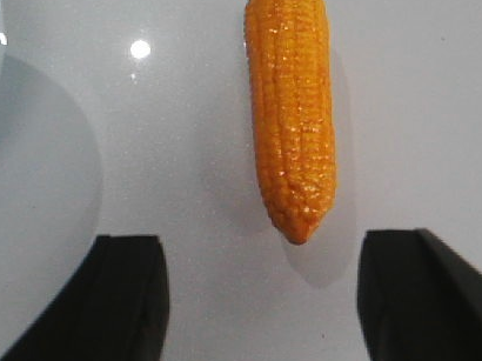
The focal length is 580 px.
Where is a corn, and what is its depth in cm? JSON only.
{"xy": [285, 14], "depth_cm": 28.5}
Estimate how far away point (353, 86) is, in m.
0.318
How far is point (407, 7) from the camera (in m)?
0.335
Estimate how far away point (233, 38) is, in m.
0.334
